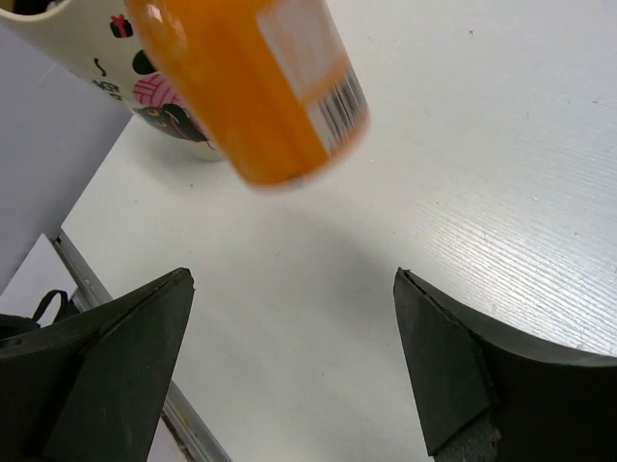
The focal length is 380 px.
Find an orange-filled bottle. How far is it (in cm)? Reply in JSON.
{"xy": [260, 67], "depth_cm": 11.7}
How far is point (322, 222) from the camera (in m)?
0.429
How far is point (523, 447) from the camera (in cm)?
6.8
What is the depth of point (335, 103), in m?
0.131
